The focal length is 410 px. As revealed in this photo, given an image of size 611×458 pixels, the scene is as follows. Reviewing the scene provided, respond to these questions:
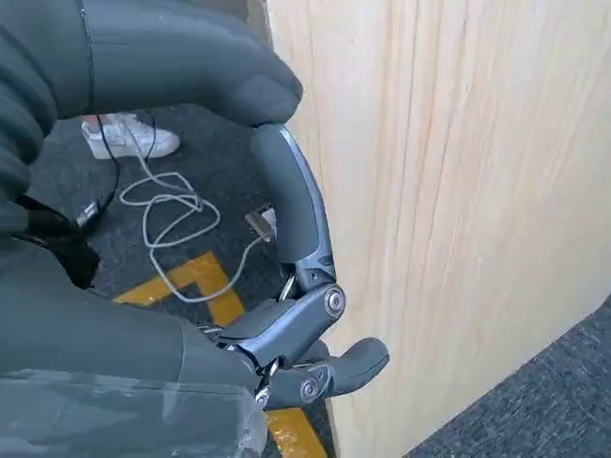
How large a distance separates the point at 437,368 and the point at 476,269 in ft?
0.53

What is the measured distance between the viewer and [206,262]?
942 mm

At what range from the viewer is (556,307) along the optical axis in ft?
1.83

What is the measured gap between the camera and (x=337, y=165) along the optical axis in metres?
0.18

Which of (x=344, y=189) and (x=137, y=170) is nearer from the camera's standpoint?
(x=344, y=189)

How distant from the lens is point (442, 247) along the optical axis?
0.906ft

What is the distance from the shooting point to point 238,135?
1.31m

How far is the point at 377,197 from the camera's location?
0.21 m

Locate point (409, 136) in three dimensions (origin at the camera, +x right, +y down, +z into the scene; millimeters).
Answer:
(48, -43, 193)

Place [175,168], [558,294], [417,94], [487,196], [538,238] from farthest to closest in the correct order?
[175,168] > [558,294] > [538,238] > [487,196] > [417,94]

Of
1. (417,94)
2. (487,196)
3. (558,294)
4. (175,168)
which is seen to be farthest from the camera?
(175,168)

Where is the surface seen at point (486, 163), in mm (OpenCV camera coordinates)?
(106, -39, 242)

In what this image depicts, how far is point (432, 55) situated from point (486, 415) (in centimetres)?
65.1

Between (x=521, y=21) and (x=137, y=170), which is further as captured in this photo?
(x=137, y=170)

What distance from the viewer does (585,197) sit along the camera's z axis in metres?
0.36

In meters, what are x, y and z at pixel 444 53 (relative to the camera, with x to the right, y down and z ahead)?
(0.059, -0.074, 0.173)

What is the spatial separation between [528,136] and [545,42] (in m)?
0.06

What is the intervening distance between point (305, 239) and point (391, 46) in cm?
8.6

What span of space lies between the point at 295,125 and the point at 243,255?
2.664 ft

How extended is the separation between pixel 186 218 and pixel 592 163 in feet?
2.95

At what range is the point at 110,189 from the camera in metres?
1.15

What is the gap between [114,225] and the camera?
41.42 inches

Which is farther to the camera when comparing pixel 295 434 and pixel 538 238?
pixel 295 434
